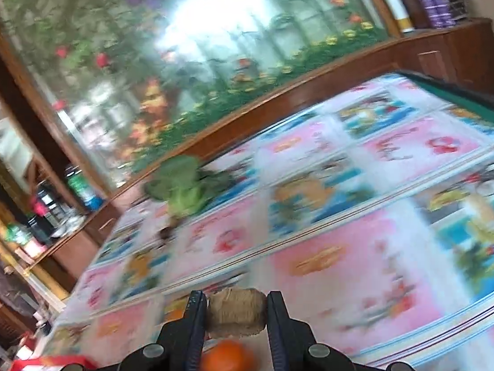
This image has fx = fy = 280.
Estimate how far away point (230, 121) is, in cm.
116.8
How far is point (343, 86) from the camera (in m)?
1.042
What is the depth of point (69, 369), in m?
0.064
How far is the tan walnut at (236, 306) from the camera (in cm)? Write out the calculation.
Real size ≈ 2.2 cm
Edges: (236, 286), (236, 337)
Size in the image = 337 - 286 = 51 px
Depth = focal length * real size / size in the image = 280 * 2.2 / 51 = 12.1 cm
